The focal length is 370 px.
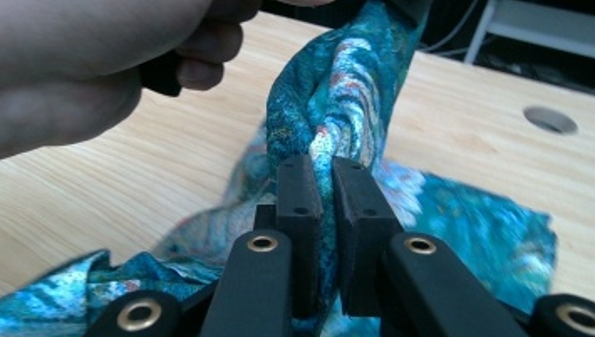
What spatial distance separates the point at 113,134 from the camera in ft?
1.035

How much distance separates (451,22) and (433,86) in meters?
1.669

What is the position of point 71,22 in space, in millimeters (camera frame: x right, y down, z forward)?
(-59, -38, 92)

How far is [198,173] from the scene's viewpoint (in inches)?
11.28

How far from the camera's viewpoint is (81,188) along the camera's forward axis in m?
0.265

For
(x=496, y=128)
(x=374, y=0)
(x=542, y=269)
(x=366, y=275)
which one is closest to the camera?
(x=366, y=275)

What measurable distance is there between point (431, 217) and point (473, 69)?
0.287m

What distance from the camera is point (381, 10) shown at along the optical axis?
0.563ft

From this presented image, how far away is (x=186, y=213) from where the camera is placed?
0.840 feet

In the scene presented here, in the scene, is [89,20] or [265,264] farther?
[89,20]

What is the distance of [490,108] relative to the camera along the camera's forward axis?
391 mm

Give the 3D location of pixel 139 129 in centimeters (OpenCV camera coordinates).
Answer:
(-14.2, -3.5, 32.3)

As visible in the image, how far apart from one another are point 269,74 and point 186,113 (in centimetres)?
11.3

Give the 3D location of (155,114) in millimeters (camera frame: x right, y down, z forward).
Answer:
(-136, -51, 341)

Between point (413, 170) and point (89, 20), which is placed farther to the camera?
point (413, 170)

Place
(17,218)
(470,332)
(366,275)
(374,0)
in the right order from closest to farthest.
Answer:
1. (470,332)
2. (366,275)
3. (374,0)
4. (17,218)

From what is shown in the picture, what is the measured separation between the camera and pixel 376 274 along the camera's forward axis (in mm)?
76

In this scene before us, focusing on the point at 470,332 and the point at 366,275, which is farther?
the point at 366,275

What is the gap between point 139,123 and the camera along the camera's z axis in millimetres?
330

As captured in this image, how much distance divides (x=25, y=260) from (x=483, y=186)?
13.00 inches

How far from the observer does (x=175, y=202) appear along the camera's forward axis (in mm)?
263

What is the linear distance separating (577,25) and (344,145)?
2.007 m

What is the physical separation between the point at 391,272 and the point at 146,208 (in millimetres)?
227
